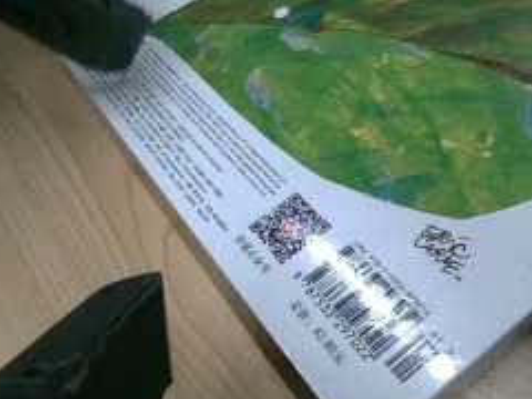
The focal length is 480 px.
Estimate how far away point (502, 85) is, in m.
0.12
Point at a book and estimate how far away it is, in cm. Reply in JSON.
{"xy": [408, 151], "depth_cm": 10.3}
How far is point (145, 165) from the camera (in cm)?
13.6
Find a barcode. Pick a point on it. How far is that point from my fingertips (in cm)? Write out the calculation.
Where the fingertips would meet: at (364, 291), depth ≈ 11.2 cm
Barcode: at (362, 298), depth ≈ 8.9 cm
Forward = object depth - fingertip depth = 8.9 - 11.2 = -2.3 cm
Right of the fingertips ≈ -0.2 cm
Down from the fingertips ≈ 0.0 cm
Distance = sqrt(forward^2 + right^2 + down^2) = sqrt((-2.3)^2 + (-0.2)^2 + 0.0^2) = 2.3 cm
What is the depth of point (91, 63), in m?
0.13
